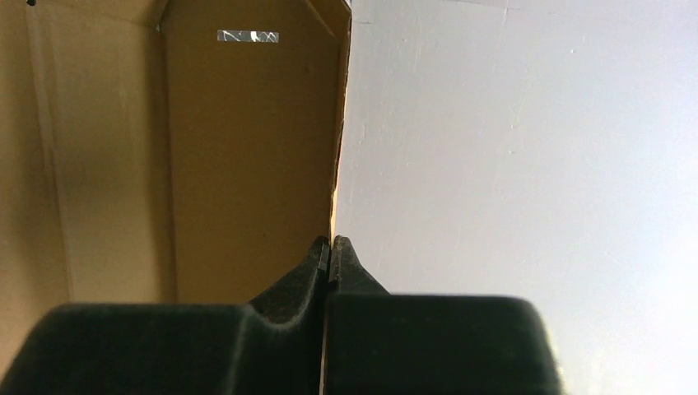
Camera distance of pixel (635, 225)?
57.7 cm

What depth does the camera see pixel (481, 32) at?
53.0 cm

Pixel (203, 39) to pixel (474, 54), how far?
47.9 cm

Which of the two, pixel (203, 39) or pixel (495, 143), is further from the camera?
pixel (495, 143)

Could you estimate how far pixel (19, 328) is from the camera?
13.5 cm

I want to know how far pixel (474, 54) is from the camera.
54.1 cm

